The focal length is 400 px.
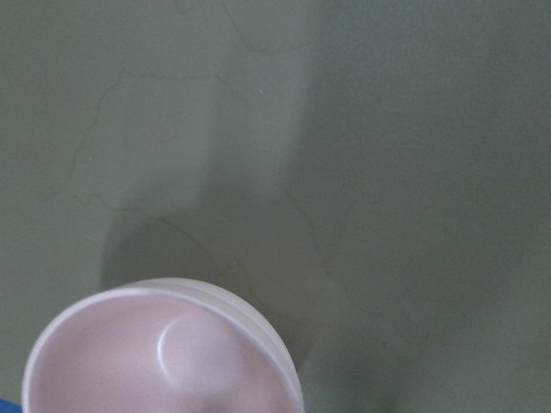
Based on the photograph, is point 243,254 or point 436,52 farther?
point 243,254

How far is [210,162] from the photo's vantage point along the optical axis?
210 mm

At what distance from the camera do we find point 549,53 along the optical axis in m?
0.178

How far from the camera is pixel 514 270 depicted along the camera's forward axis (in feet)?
0.632

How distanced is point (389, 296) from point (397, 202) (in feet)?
0.159

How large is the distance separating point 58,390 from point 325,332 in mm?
128

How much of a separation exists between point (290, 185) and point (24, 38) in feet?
0.551

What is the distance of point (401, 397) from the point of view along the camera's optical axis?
0.686 feet

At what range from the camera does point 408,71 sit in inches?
7.44

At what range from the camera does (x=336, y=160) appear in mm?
199

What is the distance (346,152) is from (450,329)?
4.08 inches

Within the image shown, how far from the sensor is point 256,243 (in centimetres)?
21.2

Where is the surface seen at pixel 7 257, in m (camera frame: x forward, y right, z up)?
(0.237, -0.161, -0.032)

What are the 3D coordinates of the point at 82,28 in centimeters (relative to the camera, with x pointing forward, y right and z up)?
(21.2, -10.3, 9.4)

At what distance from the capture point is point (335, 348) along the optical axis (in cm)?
21.2

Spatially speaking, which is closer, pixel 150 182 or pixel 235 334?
pixel 235 334

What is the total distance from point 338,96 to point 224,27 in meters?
0.067

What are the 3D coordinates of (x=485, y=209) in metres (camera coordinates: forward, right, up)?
(0.191, 0.101, -0.002)

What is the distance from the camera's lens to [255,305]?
0.216 meters

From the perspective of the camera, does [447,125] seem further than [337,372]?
No

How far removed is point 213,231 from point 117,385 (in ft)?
0.285
